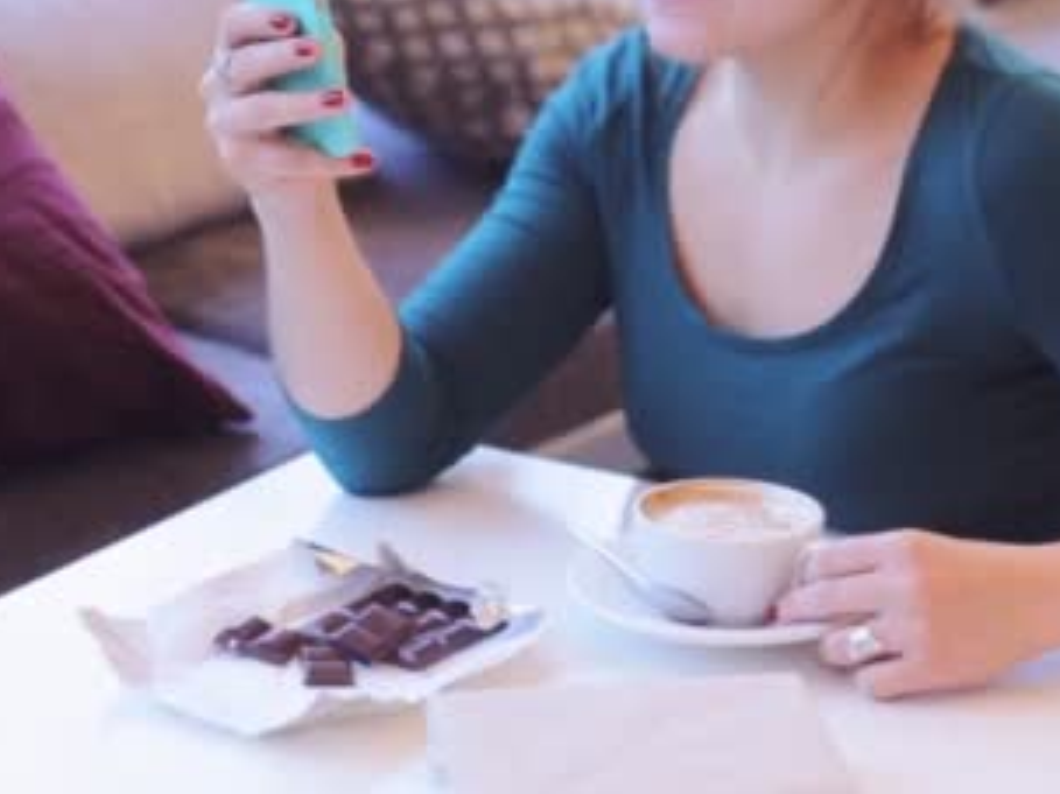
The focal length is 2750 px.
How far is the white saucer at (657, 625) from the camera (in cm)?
129.8
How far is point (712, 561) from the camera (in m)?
1.292
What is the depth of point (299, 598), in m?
1.250
